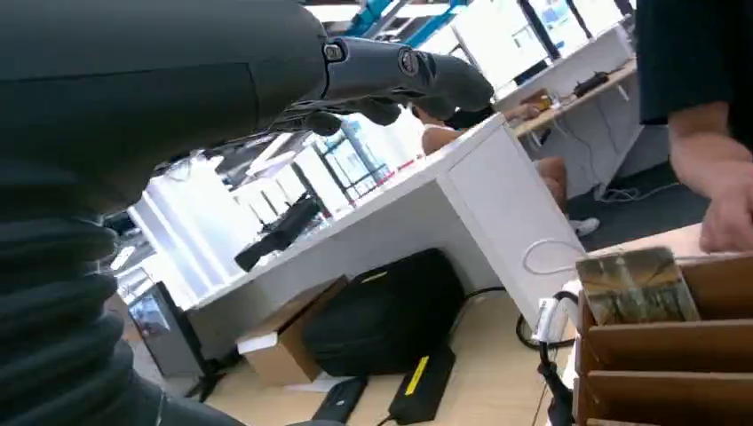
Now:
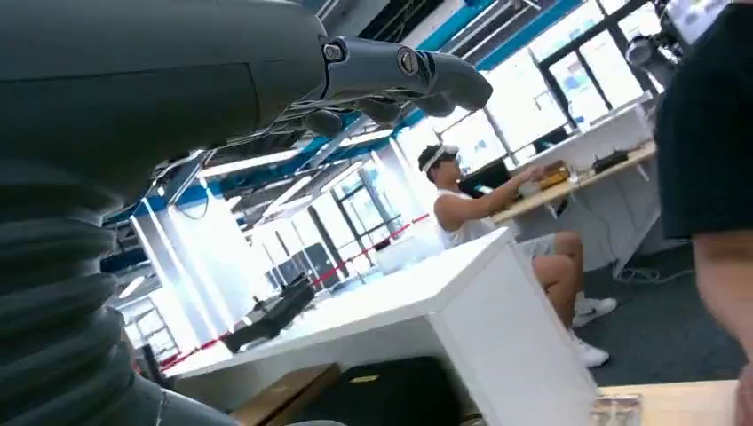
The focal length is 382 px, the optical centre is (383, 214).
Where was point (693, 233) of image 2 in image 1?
[669, 113]
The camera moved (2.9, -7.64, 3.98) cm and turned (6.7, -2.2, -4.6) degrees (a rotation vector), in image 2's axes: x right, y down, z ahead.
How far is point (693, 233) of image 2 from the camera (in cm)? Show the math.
In image 1: (669, 113)
Lens distortion: small
Corrected for the turn = (669, 113) rotated by (-6.7, 2.2, 4.6) degrees = (692, 181)
Shift in y = 181 - 233 = -52 px
Pixels from centre = 181 - 214 = -33 px
Depth = (focal length · move down - pixels from centre · move ahead) / shift = (382 · (-7.64) - (-33) · 3.98) / (-52) = (-2918.48 - (-131.34)) / (-52) = -2787.14 / (-52) = 53.6 cm
